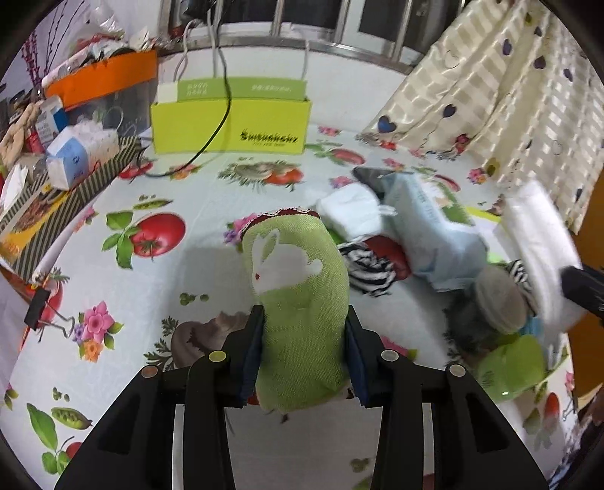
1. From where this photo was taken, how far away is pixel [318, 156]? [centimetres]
about 38.5 cm
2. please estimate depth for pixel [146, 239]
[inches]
about 8.0 in
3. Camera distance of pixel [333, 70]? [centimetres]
about 39.8 cm
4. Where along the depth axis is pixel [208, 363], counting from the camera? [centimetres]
about 7.3 cm
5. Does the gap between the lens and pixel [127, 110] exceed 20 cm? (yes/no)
yes
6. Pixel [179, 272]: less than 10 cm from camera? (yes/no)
no
